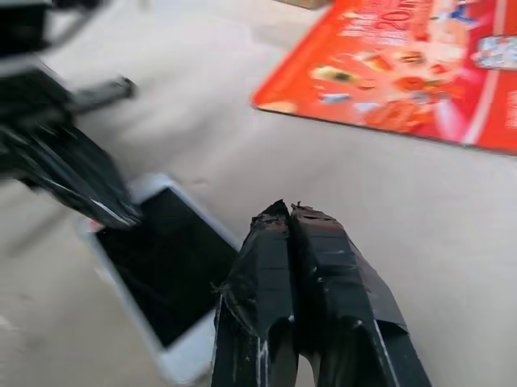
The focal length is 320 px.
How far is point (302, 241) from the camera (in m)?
0.073
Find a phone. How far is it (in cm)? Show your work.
Location: (157, 276)
Opposite edges: (125, 304), (237, 241)
Span in the image = sqrt((237 - 125)^2 + (304 - 241)^2) = 129 px
Real span ≈ 6.2 cm
Distance from the camera = focal length * real span / span in the image = 320 * 6.2 / 129 = 15.4 cm
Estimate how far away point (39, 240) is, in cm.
19.0
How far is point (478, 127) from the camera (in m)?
0.182
